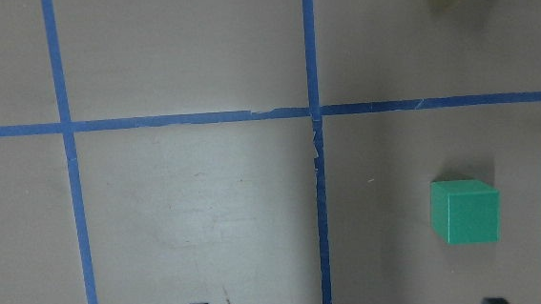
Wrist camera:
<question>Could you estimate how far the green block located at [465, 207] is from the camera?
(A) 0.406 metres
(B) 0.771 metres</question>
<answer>A</answer>
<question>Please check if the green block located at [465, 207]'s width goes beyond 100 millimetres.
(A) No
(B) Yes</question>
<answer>A</answer>
